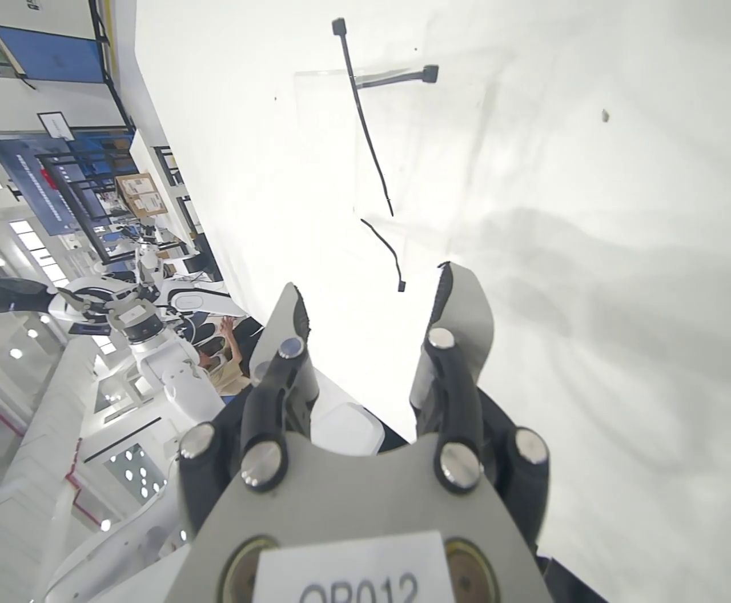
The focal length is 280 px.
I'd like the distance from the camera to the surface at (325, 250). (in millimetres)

about 273 millimetres

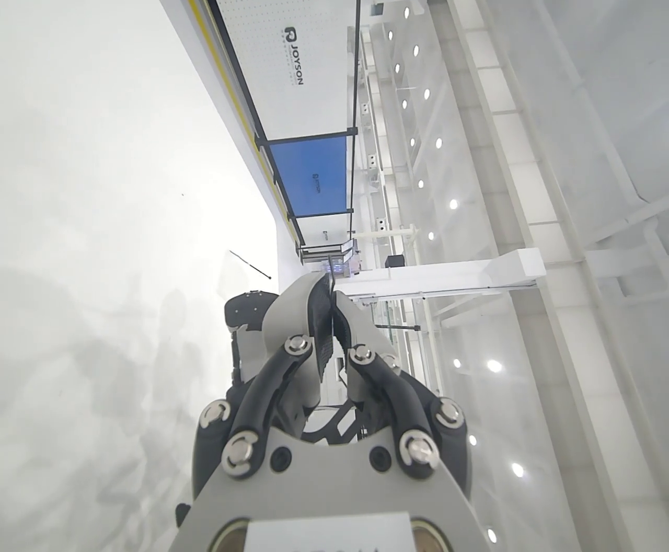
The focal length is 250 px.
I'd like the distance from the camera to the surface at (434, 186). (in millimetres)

about 4924 millimetres

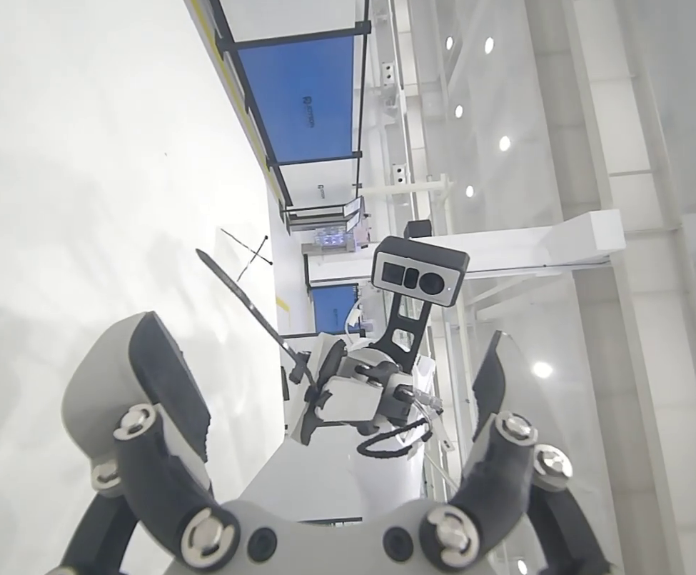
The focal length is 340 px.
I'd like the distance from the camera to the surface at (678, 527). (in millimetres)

about 2666 millimetres

